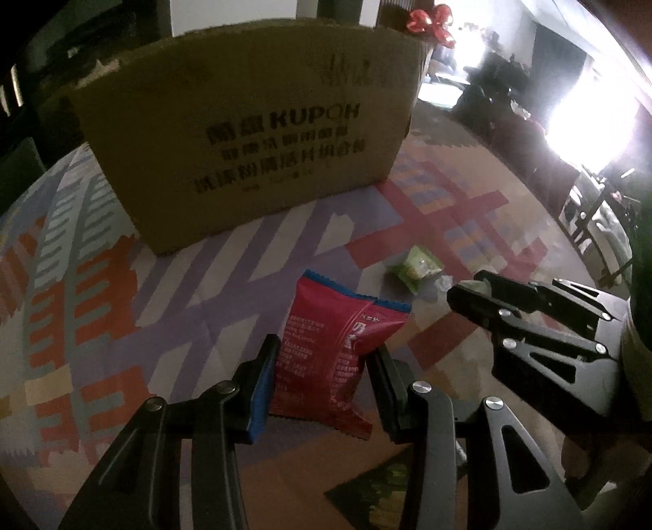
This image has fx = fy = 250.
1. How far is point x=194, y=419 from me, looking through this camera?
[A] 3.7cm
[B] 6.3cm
[B]
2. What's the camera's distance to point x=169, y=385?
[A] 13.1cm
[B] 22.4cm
[A]
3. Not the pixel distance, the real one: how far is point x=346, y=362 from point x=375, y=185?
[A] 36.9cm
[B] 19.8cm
[B]
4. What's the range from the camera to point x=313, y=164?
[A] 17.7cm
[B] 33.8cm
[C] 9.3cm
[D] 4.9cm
[A]
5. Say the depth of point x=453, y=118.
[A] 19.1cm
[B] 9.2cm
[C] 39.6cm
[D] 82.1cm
[C]
